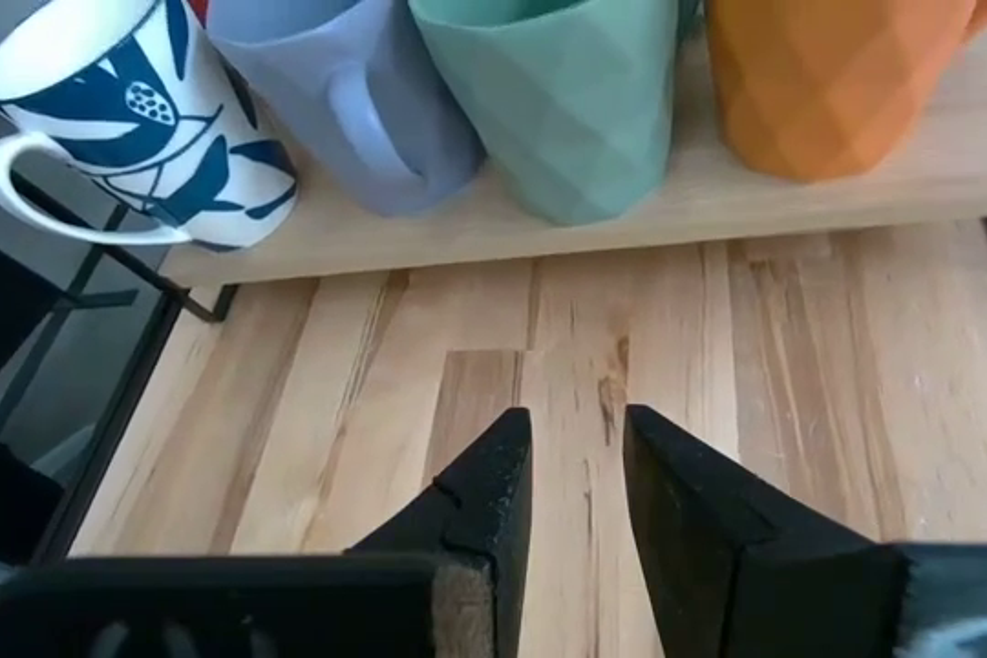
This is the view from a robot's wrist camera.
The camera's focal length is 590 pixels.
Tool frame: the teal mug near (554, 64)'s up/down offset from the tool axis?
(a) 2.7 inches up
(b) 2.7 inches down
a
how far r the fingers from the orange mug near (827, 64)
(a) 3.6 inches
(b) 5.8 inches
b
Which way must you shift to be aligned with the blue-and-white patterned ceramic mug near (106, 79): left or right?
(a) right
(b) left
b
How far must I push the gripper forward so the fingertips line up with the teal mug near (554, 64)?
(a) 2.5 inches
(b) 3.9 inches
b
How far forward of the tool tip is the blue-and-white patterned ceramic mug near (106, 79), along the tool axis?
(a) 5.3 inches
(b) 3.6 inches
a
